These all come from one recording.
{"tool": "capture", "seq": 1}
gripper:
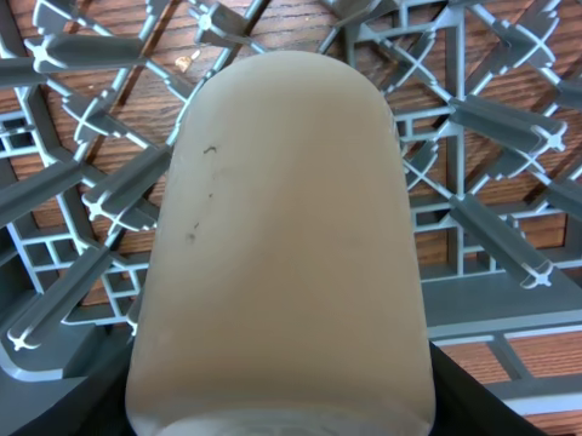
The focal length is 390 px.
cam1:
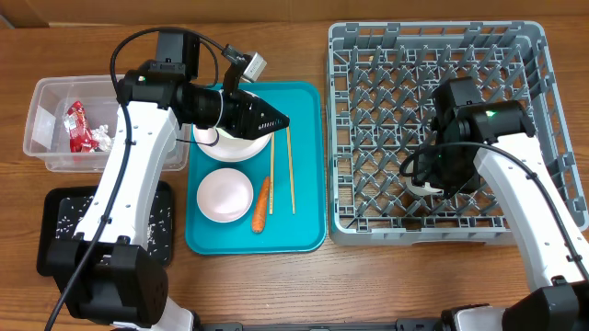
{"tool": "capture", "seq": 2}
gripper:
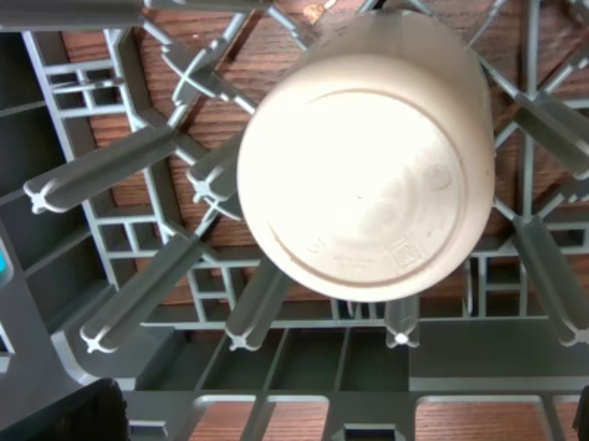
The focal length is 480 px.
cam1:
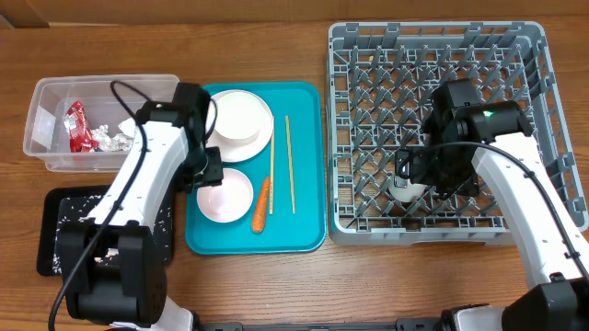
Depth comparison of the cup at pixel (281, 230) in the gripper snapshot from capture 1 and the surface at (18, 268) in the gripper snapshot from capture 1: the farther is the surface at (18, 268) in the gripper snapshot from capture 1.
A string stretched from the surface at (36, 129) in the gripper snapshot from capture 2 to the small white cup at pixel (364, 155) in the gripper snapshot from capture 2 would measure 17.9 cm.
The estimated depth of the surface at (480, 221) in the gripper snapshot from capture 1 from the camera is 19.0 cm.
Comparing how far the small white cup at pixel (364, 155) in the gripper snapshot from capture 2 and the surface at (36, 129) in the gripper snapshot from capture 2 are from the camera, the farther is the surface at (36, 129) in the gripper snapshot from capture 2.
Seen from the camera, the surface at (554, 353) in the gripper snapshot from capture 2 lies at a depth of 19.2 cm.
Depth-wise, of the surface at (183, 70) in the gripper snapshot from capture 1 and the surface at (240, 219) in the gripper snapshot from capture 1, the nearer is the surface at (240, 219) in the gripper snapshot from capture 1.
